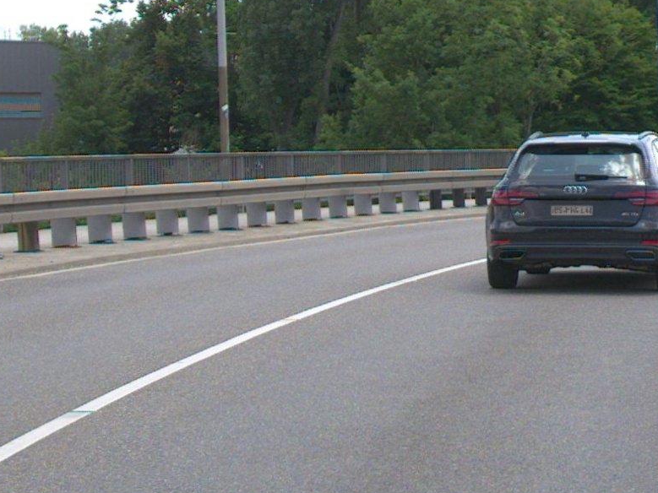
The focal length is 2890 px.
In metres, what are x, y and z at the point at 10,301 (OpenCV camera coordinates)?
(-2.68, 0.46, 24.51)

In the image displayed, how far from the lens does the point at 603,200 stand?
24873 millimetres

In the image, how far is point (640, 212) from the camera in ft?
81.6

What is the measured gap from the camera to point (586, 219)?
24832mm

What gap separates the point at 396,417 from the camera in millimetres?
14968

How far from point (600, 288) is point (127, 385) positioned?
10300 millimetres

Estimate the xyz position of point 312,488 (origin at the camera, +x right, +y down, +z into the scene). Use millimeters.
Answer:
(-71, 1011, 12220)

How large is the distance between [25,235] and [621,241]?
7712 millimetres

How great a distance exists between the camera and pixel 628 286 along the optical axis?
26.9 metres

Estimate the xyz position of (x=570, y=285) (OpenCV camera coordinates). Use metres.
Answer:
(2.24, 0.36, 26.87)

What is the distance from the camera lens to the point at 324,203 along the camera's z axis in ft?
141

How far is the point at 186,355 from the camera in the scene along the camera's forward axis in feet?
61.6

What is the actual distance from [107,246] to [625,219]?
367 inches

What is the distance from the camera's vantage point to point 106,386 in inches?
661

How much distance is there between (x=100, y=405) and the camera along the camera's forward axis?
1555cm
